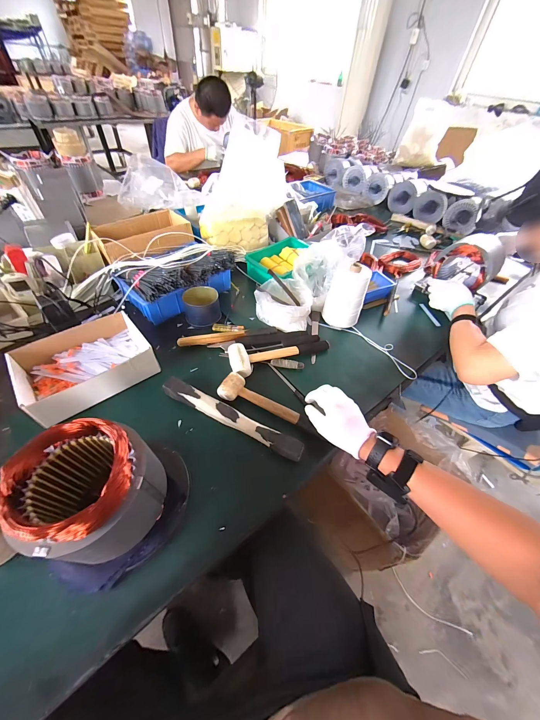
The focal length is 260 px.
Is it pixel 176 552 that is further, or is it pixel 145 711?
pixel 145 711

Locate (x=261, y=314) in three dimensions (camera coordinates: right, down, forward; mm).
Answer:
(-24, -133, 759)

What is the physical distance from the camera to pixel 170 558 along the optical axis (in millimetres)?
398

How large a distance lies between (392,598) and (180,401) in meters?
1.11

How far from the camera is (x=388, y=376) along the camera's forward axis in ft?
2.13

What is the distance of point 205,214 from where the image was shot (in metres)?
0.86

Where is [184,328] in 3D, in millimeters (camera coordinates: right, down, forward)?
(-241, -88, 739)

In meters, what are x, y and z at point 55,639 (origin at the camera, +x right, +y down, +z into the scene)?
(-0.276, 0.359, 0.336)

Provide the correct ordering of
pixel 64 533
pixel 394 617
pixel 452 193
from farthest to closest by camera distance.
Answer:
1. pixel 452 193
2. pixel 394 617
3. pixel 64 533

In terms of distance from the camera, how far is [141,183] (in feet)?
4.03

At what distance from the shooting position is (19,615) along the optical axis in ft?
1.14

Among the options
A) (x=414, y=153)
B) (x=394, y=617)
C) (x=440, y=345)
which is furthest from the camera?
(x=414, y=153)

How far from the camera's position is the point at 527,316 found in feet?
2.46

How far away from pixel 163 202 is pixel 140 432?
1093mm

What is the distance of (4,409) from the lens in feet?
1.81

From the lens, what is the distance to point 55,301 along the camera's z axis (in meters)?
0.58

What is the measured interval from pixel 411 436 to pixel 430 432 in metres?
0.06

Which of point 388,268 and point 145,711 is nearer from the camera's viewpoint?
point 145,711

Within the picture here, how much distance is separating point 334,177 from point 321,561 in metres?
1.98

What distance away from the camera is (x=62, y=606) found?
0.35m

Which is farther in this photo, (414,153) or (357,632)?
(414,153)

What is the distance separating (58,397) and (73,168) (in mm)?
1301

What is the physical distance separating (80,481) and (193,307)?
18.01 inches
